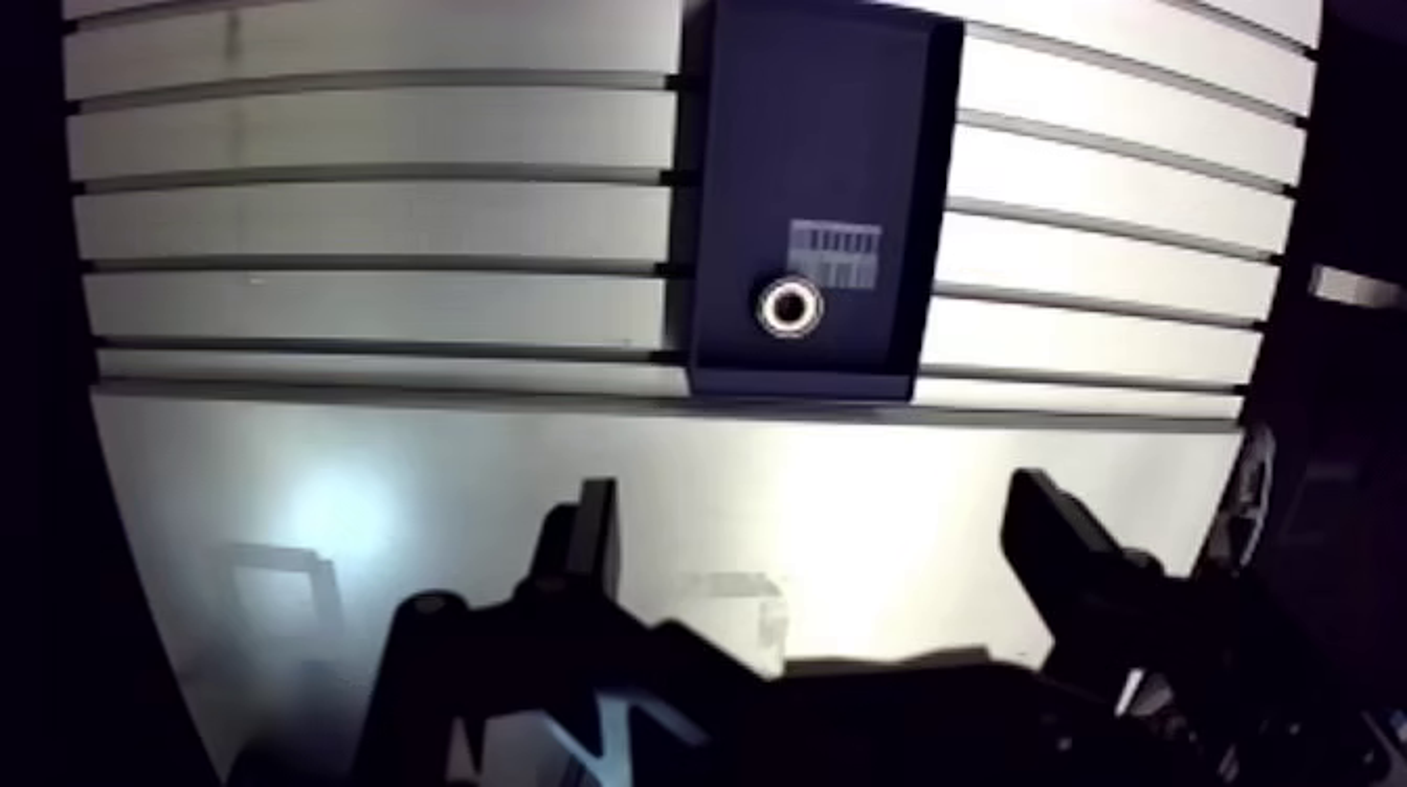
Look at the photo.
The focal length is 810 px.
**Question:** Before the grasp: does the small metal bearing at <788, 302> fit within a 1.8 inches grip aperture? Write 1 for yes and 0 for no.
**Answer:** 1

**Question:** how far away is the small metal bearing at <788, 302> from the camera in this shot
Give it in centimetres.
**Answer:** Relative to the camera, the small metal bearing at <788, 302> sits at a depth of 42.6 centimetres.

